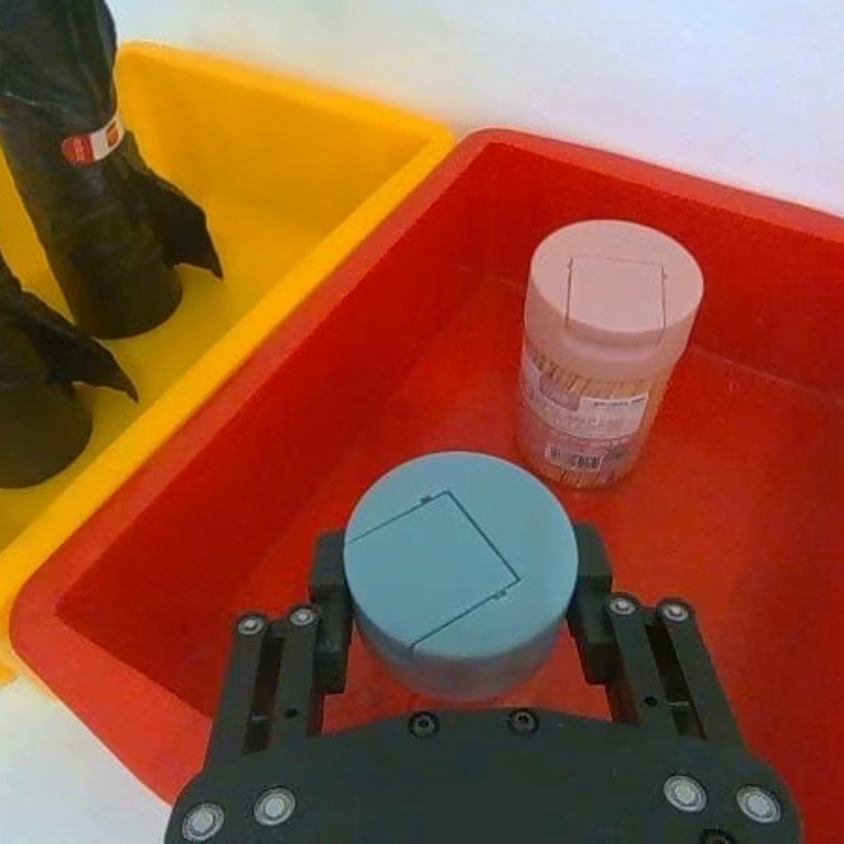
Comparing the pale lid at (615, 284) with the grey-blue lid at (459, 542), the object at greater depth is the pale lid.
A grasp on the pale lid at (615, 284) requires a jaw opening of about 4.6 centimeters.
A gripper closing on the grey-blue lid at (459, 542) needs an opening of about 4.8 centimeters.
